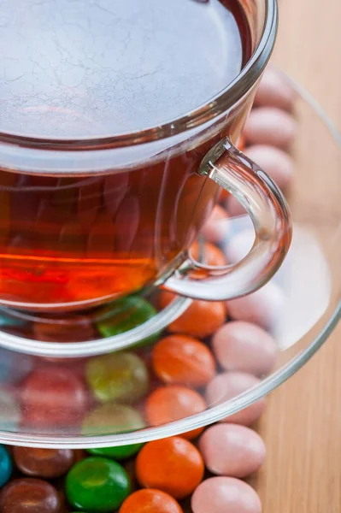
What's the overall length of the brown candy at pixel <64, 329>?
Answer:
Approximately 1.3 cm.
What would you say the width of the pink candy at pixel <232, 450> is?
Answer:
Approximately 1.4 cm.
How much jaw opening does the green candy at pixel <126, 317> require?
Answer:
Approximately 1.3 cm.
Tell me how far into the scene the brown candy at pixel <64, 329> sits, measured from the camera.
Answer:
Approximately 26.9 cm.
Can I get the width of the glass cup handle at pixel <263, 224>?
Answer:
Approximately 2.7 cm.
